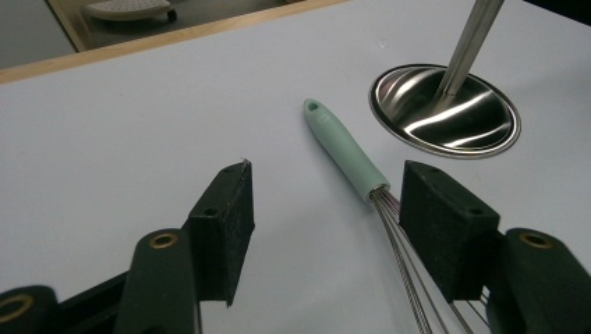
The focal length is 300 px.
Would you say the spot at (114, 112) sits under 200 mm away from the camera? Write 1 for yes and 0 for no.
0
Find the distance between the spot at (332, 103) and the camera.
313 mm
Who's closer to the camera, the spot at (395, 117) or the spot at (358, 176)?
The spot at (358, 176)
How far is the spot at (321, 134) located from the spot at (80, 240)?
198 mm
Would you say the spot at (321, 134) lies more than 140 mm from where the camera is? Write 1 for yes and 0 for no.
1
